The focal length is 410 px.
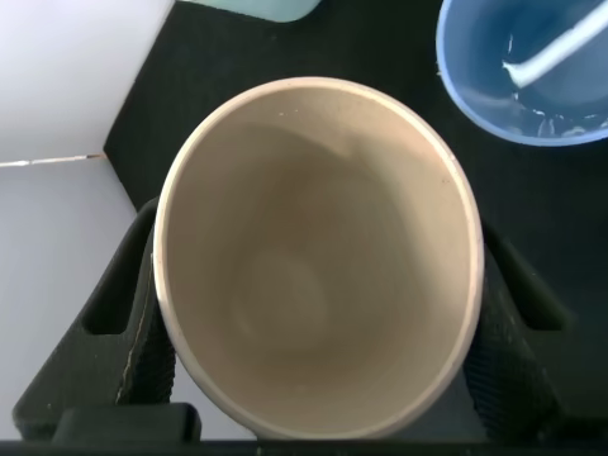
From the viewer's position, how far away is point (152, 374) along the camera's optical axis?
78mm

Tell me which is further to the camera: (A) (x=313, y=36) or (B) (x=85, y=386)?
(A) (x=313, y=36)

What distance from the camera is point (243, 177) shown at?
10.7cm

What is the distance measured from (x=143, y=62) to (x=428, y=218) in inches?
16.37

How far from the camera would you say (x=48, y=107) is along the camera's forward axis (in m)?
0.398

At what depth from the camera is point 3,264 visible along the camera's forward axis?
14.70 inches

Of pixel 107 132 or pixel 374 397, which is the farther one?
pixel 107 132

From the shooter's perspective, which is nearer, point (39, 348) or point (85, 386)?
point (85, 386)

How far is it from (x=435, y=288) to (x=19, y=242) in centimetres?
43.4

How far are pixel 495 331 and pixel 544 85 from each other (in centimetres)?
18.7

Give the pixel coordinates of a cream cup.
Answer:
(316, 253)

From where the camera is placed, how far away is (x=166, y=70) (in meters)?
0.401

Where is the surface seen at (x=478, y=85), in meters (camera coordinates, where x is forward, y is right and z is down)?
(0.182, 0.075, -0.061)

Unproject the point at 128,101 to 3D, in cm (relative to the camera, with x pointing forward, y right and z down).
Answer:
(45.2, -20.1, -14.4)

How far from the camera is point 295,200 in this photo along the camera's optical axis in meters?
0.127

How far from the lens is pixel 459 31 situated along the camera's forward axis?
0.163 metres

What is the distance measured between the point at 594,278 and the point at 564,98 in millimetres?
95

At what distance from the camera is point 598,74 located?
0.209 meters
